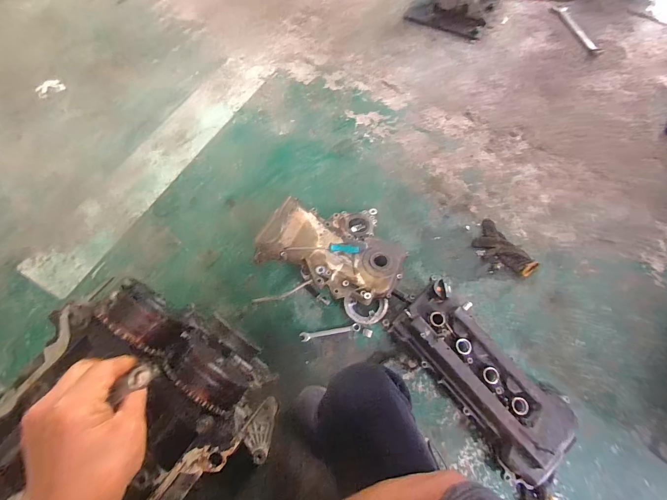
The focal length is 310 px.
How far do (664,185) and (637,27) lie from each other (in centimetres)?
87.1

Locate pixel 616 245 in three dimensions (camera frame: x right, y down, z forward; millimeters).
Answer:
(883, -13, 967)

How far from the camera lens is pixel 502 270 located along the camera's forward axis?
93.3 cm

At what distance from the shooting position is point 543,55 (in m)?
1.236

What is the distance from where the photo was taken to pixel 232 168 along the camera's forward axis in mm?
1085

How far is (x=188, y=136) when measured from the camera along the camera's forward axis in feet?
3.805

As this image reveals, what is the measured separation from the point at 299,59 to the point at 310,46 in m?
0.119

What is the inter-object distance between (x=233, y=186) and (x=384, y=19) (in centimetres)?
107.2

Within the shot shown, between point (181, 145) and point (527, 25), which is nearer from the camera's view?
point (181, 145)

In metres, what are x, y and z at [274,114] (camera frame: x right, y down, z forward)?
(-0.222, -0.506, 1.161)

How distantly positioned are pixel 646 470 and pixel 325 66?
1615mm

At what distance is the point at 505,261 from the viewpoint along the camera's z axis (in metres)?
0.963

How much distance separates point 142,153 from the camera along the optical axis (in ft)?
3.666

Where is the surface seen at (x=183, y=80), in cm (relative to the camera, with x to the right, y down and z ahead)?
(-61.7, -69.4, 127.4)

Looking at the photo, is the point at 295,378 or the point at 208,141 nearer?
the point at 295,378

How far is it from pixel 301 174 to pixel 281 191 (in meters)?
0.091

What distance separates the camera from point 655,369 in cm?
82.2

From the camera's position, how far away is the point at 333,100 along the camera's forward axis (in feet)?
3.911

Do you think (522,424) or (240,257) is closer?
(522,424)

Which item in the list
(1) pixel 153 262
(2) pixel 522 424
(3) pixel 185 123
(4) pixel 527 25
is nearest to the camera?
(2) pixel 522 424

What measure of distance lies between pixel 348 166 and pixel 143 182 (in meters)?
0.709

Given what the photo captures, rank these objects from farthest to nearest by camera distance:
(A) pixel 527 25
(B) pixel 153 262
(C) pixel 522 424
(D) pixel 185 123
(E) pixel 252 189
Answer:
(A) pixel 527 25 → (D) pixel 185 123 → (E) pixel 252 189 → (B) pixel 153 262 → (C) pixel 522 424

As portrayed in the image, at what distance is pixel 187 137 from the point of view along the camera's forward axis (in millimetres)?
1159
